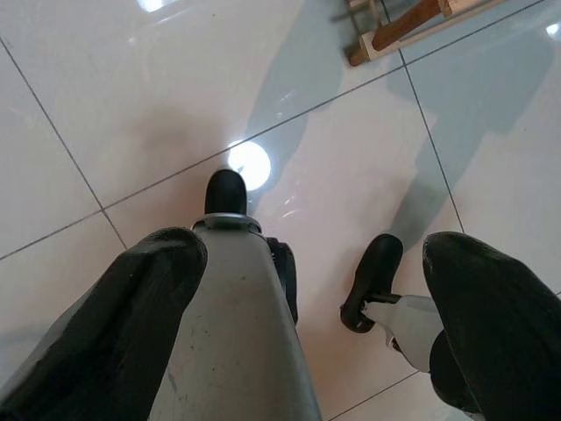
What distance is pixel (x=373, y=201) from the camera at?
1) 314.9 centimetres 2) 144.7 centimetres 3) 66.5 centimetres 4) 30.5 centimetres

3

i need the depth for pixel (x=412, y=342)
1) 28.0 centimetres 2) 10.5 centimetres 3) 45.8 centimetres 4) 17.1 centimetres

3

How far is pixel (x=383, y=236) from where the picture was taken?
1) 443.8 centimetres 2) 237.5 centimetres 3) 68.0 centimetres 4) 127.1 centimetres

3

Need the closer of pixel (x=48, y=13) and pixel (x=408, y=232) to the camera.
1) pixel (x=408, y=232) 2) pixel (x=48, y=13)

2

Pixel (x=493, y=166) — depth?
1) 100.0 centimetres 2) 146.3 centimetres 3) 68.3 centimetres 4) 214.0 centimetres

3

